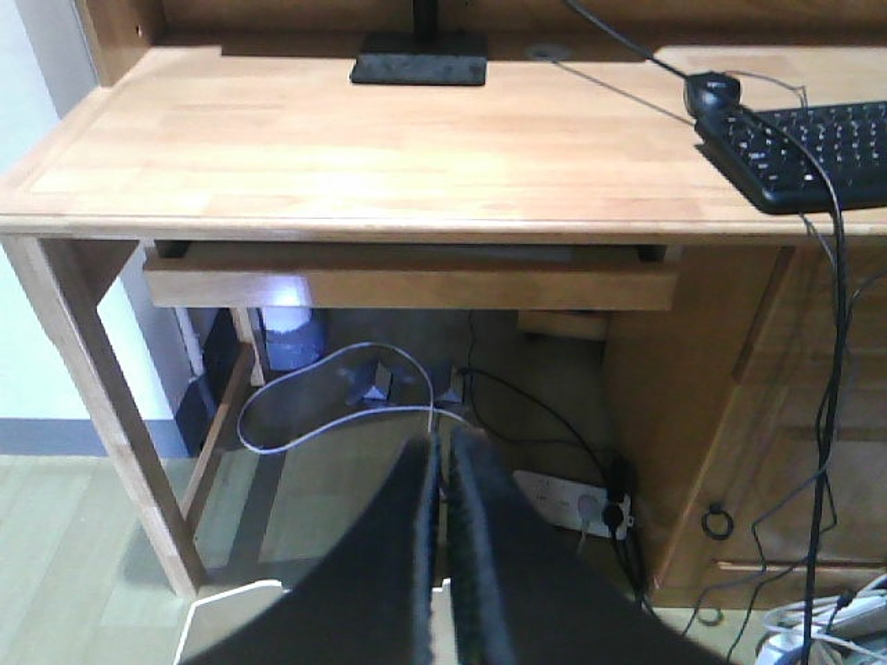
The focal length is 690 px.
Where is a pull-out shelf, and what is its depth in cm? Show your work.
Location: (409, 275)
Edge pixels: (144, 275), (675, 278)
Size in pixels = sqrt((675 - 144)^2 + (278 - 275)^2) = 531 px
True size: about 52.0 cm
Depth = focal length * true size / size in pixels = 690 * 52.0 / 531 = 67.6 cm
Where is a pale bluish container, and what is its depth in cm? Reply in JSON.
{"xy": [288, 324], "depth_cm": 148.9}
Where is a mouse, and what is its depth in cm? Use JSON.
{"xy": [711, 94], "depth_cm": 77.6}
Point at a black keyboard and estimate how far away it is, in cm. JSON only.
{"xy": [818, 144], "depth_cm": 67.5}
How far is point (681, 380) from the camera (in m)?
0.962
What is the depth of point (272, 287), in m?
0.685
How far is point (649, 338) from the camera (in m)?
1.127
